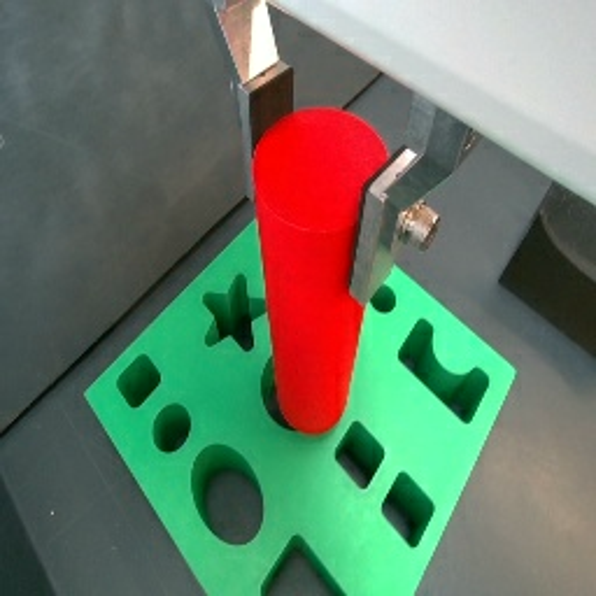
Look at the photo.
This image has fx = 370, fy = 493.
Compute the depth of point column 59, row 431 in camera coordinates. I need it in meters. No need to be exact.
0.30 meters.

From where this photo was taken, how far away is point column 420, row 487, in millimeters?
239 millimeters.

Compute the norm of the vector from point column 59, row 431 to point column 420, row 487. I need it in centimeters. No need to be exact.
29 centimeters.

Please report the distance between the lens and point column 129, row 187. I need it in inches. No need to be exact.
13 inches.

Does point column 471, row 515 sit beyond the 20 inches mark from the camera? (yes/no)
No.

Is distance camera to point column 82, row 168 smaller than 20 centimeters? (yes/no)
No.

